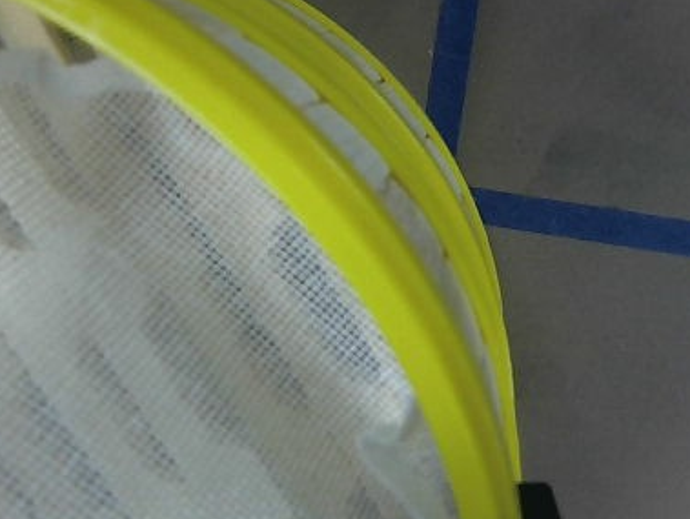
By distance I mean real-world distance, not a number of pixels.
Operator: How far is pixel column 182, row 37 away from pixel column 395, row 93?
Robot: 104 mm
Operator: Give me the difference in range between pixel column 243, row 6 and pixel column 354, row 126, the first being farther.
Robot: 20 mm
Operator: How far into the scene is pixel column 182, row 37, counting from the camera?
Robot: 112 mm
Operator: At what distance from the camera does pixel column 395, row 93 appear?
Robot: 209 mm
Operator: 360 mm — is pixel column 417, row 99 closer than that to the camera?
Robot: yes
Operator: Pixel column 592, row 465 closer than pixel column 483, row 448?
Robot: no
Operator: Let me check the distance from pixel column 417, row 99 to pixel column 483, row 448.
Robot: 131 mm
